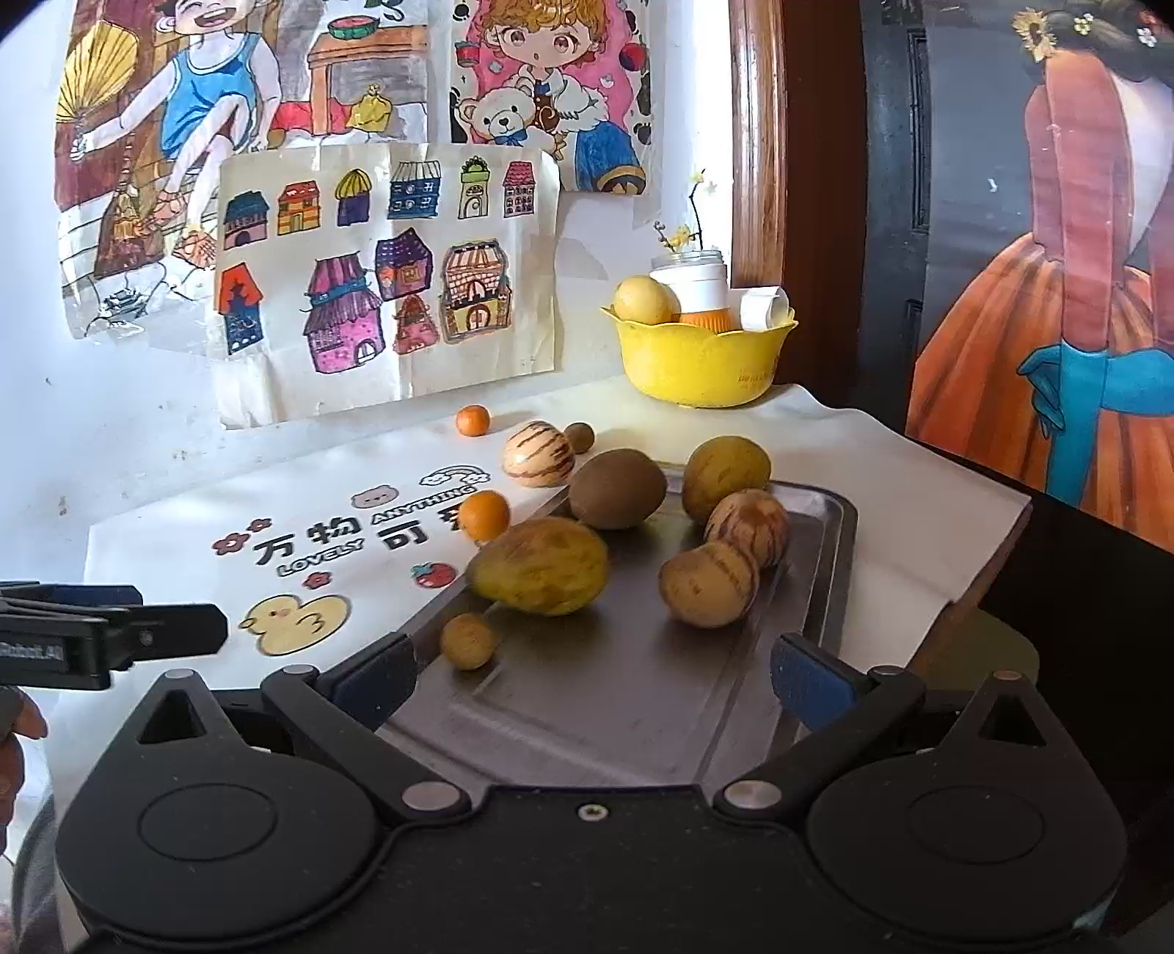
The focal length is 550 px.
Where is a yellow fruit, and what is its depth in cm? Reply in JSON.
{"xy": [644, 299], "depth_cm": 50.2}
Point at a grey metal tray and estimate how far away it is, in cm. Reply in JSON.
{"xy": [661, 705], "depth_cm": 23.5}
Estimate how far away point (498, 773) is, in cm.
20.2
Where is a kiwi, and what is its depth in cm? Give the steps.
Pixel: (618, 490)
Edge pixels: (587, 462), (645, 520)
Size in pixels = √((645 − 587)² + (520 − 462)²) = 82 px
Real size ≈ 5.4 cm
Depth = focal length × real size ÷ size in pixels = 550 × 5.4 ÷ 82 = 36.2 cm
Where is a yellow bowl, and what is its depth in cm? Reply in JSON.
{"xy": [698, 368], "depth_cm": 51.7}
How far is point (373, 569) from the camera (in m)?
0.331
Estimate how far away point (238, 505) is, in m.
0.401
